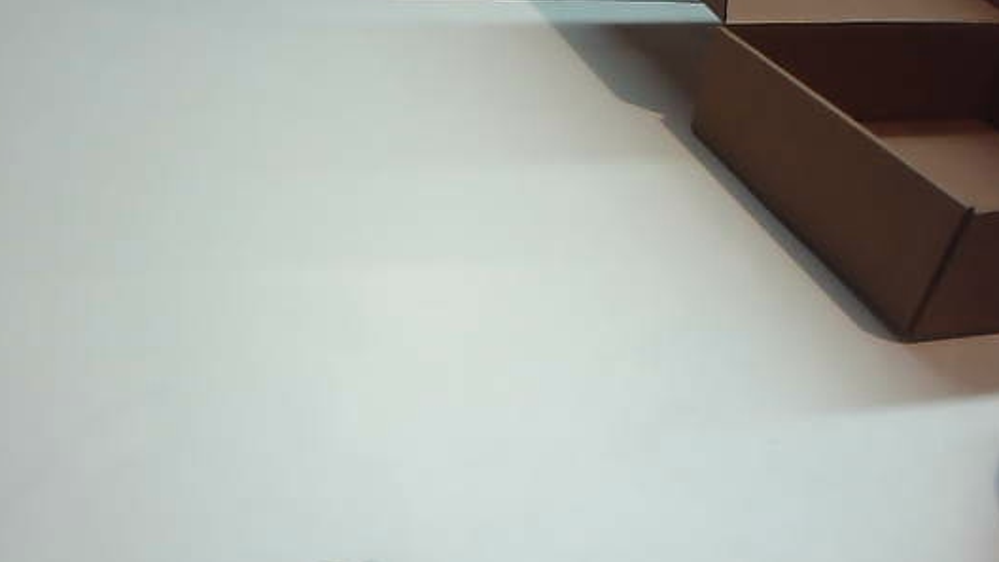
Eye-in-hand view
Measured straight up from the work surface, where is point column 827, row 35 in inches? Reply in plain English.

It's 2.2 in up.

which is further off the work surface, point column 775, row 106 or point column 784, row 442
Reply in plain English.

It's point column 775, row 106.

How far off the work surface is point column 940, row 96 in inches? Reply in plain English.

Its height is 0.7 in.

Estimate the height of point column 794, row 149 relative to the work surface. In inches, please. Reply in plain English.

Its height is 1.4 in.

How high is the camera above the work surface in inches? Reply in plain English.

The camera is at 8.6 in.

